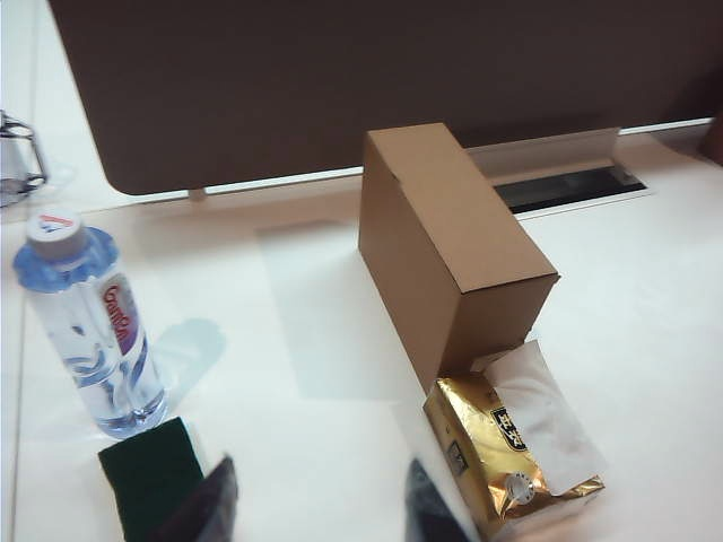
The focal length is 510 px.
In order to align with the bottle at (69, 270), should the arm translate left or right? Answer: left
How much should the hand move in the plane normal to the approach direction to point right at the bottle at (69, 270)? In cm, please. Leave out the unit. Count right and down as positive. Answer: [-18.2, 7.6]
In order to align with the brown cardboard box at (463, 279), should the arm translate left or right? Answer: right
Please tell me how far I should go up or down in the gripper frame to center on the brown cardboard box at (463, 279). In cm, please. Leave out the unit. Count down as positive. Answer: 12.4
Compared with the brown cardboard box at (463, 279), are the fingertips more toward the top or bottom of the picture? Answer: bottom
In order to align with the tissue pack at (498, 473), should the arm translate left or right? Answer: right
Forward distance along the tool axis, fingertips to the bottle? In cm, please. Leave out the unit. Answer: 21.7
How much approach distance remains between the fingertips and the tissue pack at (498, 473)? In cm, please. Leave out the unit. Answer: 22.5
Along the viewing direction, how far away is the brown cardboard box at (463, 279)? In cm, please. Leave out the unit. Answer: 40.9
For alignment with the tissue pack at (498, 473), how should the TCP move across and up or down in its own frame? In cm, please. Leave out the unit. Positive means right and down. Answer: [11.1, 26.9]
